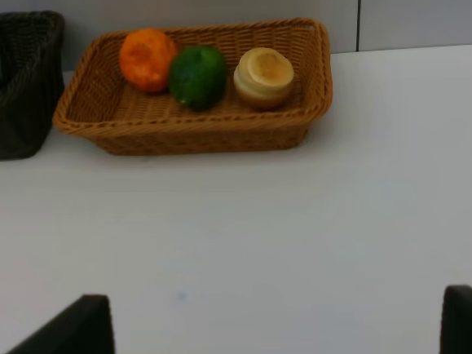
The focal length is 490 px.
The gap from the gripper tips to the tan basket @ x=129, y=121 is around 42 cm.
